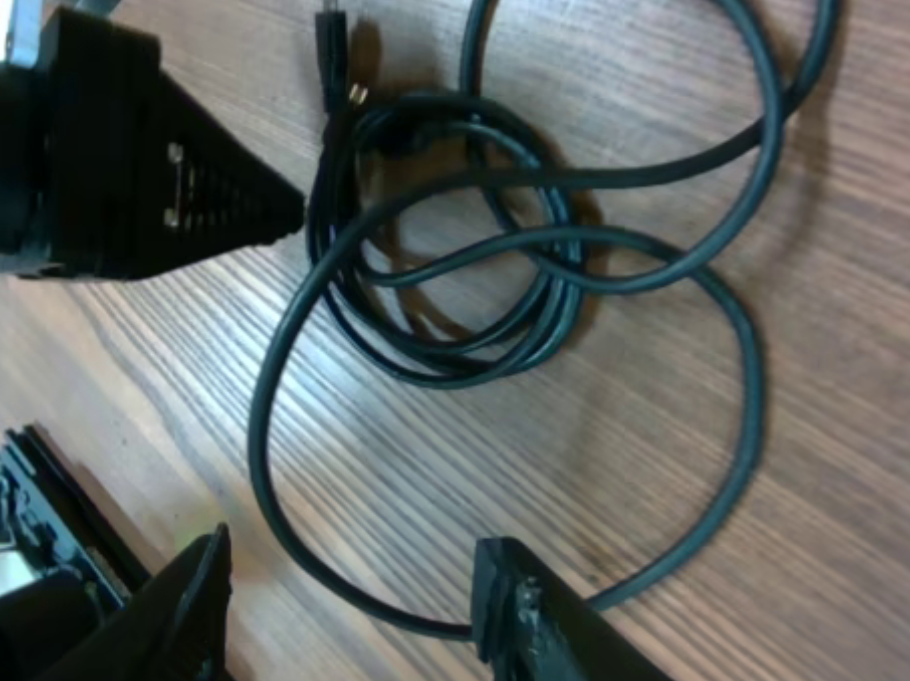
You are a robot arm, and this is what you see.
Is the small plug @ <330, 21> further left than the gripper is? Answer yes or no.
yes
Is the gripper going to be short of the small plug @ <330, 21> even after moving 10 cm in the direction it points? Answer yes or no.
yes
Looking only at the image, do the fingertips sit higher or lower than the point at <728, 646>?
higher
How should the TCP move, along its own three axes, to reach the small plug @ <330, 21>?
left: 1.3 cm; up: 7.5 cm; forward: 20.6 cm
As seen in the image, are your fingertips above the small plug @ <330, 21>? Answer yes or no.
no
